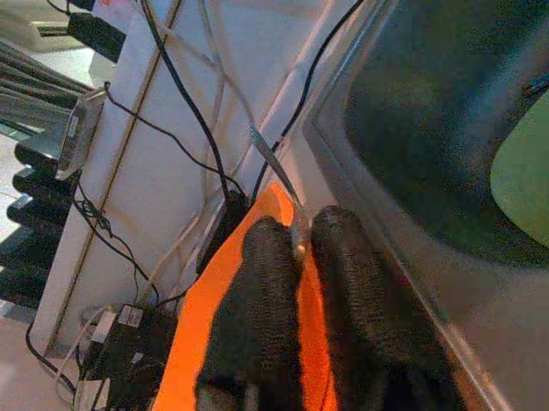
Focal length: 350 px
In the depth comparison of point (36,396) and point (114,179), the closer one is point (114,179).
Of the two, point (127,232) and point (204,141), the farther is point (127,232).
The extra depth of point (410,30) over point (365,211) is 121 mm.
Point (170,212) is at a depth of 534 mm.
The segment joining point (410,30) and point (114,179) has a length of 425 mm.
